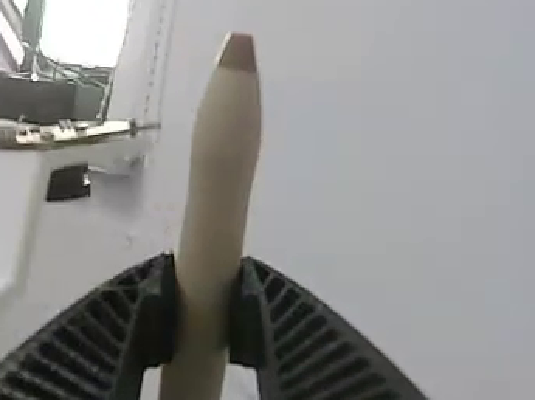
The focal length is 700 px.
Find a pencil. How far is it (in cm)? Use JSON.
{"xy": [219, 146], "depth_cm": 11.8}
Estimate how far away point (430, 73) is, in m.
0.579
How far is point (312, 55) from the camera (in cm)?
65.4
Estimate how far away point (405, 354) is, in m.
0.575
